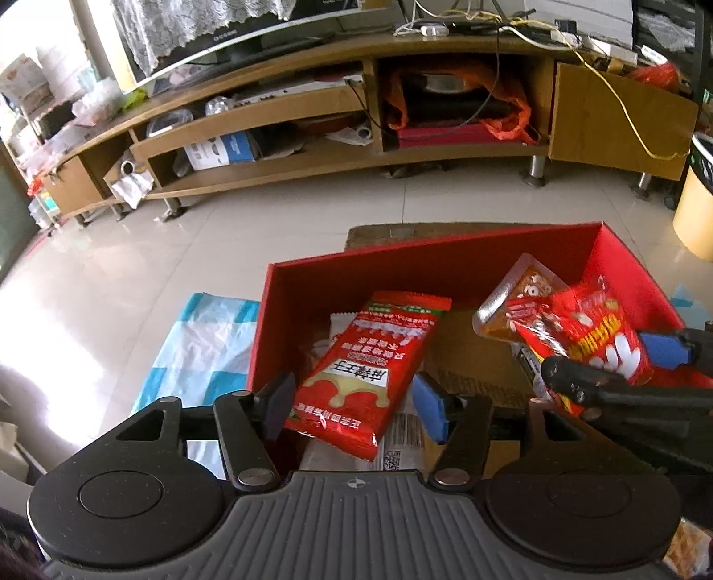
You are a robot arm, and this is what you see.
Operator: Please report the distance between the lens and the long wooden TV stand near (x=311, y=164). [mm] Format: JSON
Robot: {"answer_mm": 763}
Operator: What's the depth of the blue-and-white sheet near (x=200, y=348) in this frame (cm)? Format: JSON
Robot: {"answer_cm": 28.1}
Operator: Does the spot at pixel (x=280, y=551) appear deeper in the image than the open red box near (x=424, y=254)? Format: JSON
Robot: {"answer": false}
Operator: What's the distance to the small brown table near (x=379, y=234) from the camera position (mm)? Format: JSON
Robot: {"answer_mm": 372}
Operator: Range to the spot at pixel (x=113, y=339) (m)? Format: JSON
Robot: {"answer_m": 0.700}
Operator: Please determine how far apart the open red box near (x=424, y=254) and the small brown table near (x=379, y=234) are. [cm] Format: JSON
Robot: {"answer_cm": 14.3}
